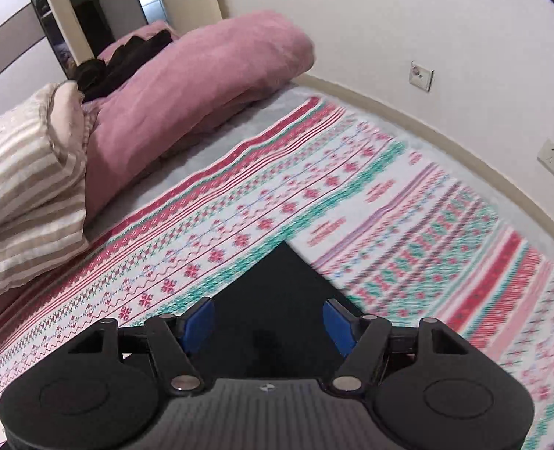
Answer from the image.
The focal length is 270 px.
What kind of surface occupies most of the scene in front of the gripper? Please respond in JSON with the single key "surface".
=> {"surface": "bed"}
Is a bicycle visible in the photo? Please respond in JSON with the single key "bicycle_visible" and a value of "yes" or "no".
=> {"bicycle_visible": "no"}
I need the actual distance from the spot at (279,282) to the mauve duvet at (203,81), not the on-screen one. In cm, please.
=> 31.4 cm
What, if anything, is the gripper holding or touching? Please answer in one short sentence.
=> A flat black item lies between the gripper's fingers, but it is not clear whether they are gripping it.
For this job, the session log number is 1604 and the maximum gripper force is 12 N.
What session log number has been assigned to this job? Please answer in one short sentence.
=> The session log number is 1604.
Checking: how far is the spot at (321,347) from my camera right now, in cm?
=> 18.8 cm
